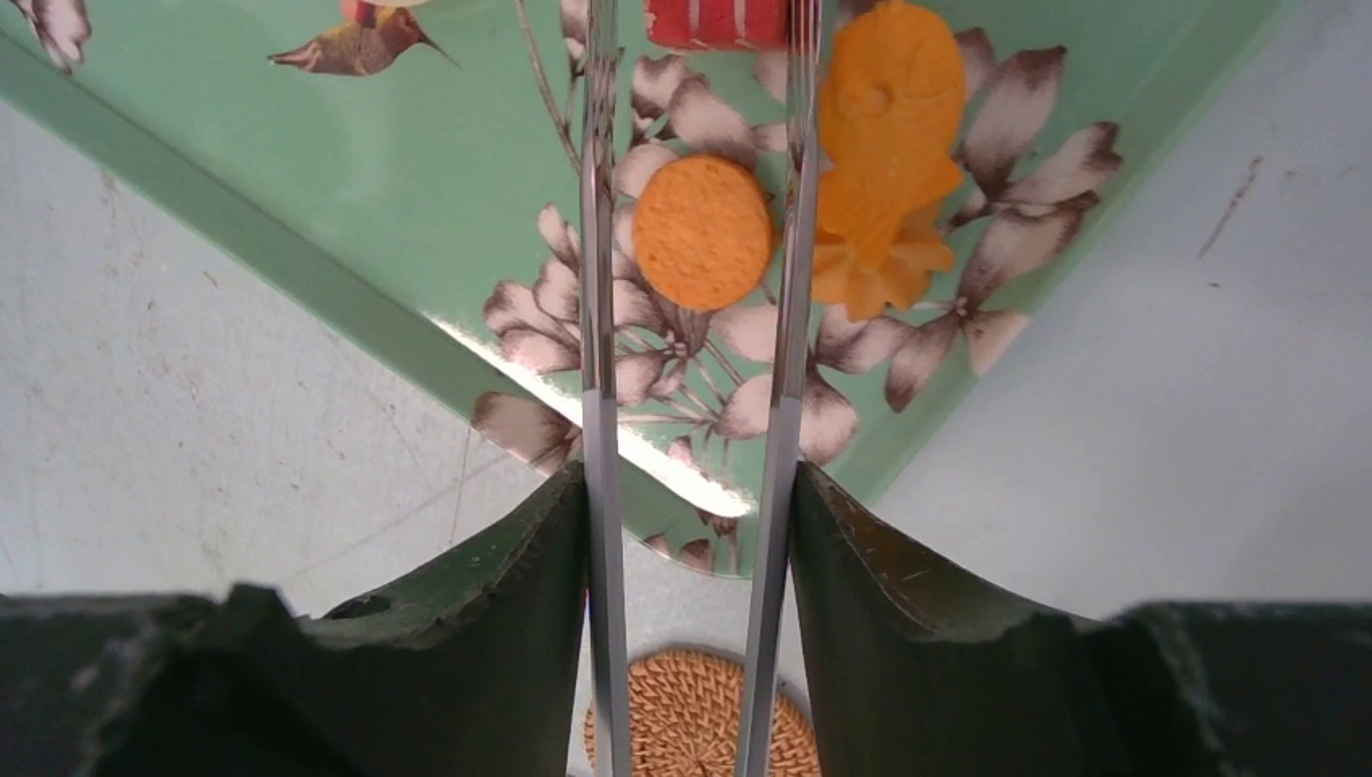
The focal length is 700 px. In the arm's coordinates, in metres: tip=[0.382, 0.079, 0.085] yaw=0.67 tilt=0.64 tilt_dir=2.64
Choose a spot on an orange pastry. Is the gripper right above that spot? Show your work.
Orange pastry: at (702, 222)
Going straight down, the gripper lands at: (759, 378)
Gap right in the image ~ -0.016 m
Gap up in the image ~ 0.048 m
Image right, in the arm's axes = (cos(yaw), sin(yaw)) = (cos(0.67), sin(0.67)) = (0.784, 0.621)
Image up, in the arm's axes = (-sin(yaw), cos(yaw)) = (-0.621, 0.784)
Move = gap right * image right + gap up * image up = -0.016 * (0.784, 0.621) + 0.048 * (-0.621, 0.784) = (-0.042, 0.028) m
Goal = tip + move = (0.382, 0.079) + (-0.042, 0.028) = (0.340, 0.107) m
Length of the move = sqrt((-0.042)**2 + 0.028**2) = 0.050 m
Lined up (within 0.02 m)? 0.050 >= 0.02, so no
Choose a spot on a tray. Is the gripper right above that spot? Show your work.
Tray: at (379, 178)
Going straight down, the gripper lands at: (759, 378)
Gap right in the image ~ -0.129 m
Gap up in the image ~ 0.061 m
Image right, in the arm's axes = (cos(yaw), sin(yaw)) = (cos(0.67), sin(0.67)) = (0.784, 0.621)
Image up, in the arm's axes = (-sin(yaw), cos(yaw)) = (-0.621, 0.784)
Move = gap right * image right + gap up * image up = -0.129 * (0.784, 0.621) + 0.061 * (-0.621, 0.784) = (-0.139, -0.032) m
Goal = tip + move = (0.382, 0.079) + (-0.139, -0.032) = (0.243, 0.047) m
Length of the move = sqrt((-0.139)**2 + (-0.032)**2) = 0.143 m
Lined up (within 0.02 m)? 0.143 >= 0.02, so no
